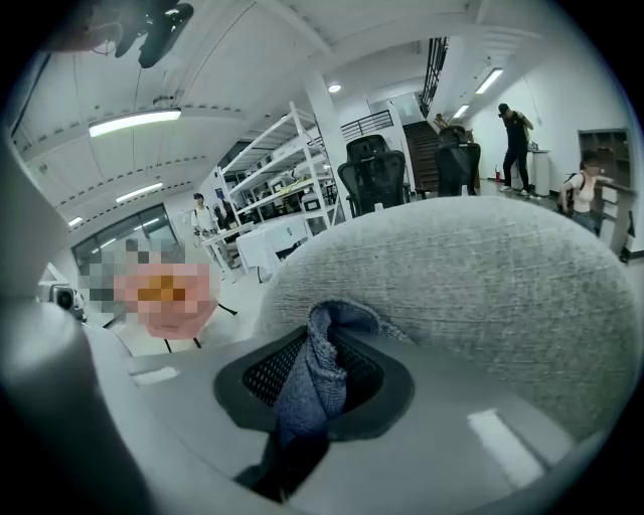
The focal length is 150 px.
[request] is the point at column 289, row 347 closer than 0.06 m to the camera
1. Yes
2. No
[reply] 2.
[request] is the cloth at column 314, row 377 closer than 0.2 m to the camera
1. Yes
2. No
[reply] 1.
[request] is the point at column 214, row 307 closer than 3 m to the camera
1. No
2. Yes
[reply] 2.
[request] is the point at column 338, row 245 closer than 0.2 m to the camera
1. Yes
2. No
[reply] 1.
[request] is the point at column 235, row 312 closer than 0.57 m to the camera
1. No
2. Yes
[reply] 1.
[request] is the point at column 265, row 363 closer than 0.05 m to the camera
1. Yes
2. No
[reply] 2.
